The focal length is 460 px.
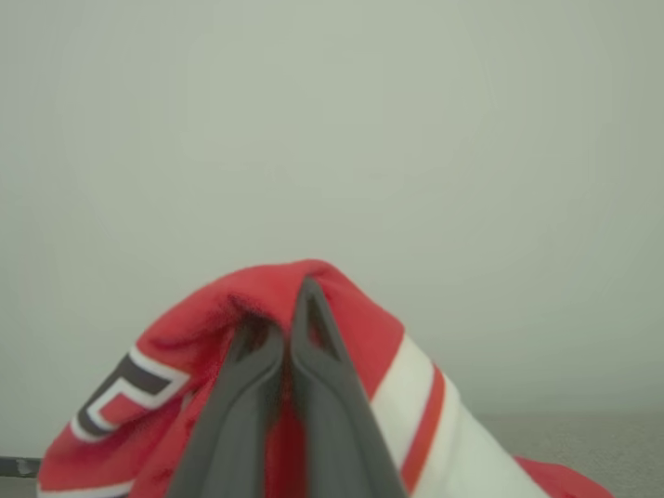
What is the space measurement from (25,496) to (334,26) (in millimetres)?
1018

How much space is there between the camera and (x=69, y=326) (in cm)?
79.3

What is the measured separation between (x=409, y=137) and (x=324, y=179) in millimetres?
136

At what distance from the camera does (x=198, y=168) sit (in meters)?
0.741

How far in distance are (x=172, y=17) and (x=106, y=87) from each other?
0.144 meters

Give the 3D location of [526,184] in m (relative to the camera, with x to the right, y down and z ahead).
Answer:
(0.281, -0.092, 0.751)

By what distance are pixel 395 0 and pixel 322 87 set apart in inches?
5.61

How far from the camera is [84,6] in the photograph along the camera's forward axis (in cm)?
69.1

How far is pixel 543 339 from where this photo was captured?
80.7 centimetres

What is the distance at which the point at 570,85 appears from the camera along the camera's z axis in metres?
0.720

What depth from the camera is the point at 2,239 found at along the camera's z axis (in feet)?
2.490

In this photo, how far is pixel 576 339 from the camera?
807 mm

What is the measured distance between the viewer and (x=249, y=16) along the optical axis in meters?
0.697

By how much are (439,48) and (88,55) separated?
51.4 centimetres

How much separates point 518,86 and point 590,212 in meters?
0.215

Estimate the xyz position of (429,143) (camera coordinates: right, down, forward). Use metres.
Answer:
(0.138, -0.151, 0.736)

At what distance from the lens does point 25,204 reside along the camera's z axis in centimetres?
74.9

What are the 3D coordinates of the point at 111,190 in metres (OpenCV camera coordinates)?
(-0.363, -0.099, 0.747)
